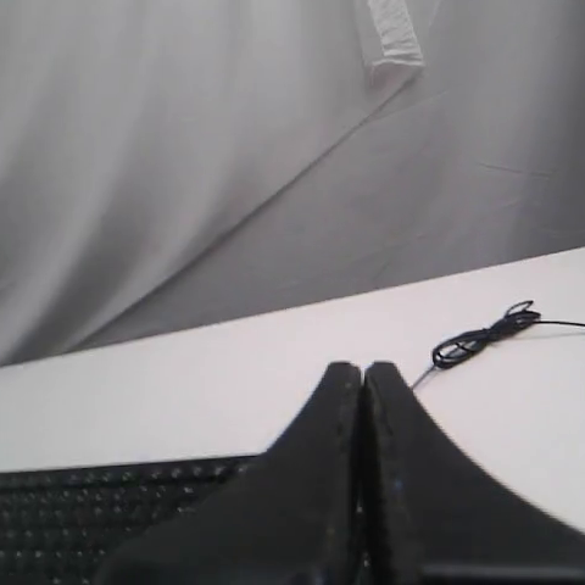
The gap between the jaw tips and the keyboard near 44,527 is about 44.2 centimetres.
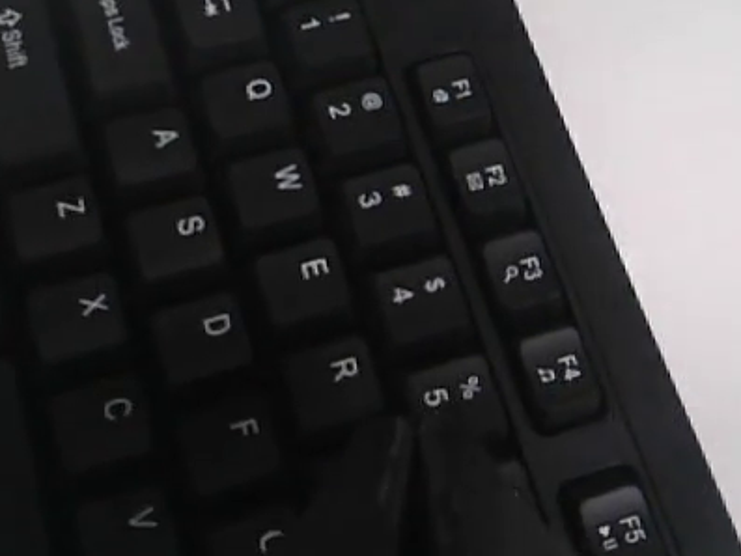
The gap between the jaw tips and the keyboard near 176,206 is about 7.6 centimetres.
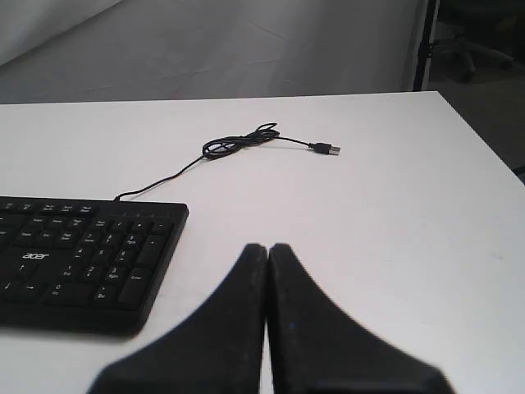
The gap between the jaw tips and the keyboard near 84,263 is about 25.9 centimetres.
